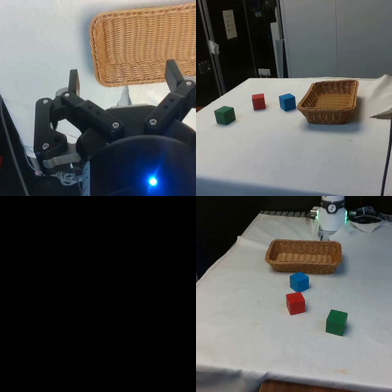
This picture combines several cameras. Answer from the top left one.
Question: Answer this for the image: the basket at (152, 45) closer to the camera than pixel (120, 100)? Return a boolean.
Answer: true

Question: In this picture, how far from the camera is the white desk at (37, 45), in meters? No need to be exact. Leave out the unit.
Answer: 0.61

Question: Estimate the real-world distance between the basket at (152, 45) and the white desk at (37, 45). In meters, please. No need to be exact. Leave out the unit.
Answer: 0.28

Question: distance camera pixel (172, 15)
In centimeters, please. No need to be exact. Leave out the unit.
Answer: 55

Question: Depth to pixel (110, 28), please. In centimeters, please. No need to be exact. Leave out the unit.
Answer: 57

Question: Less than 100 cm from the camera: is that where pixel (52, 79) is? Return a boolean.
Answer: true

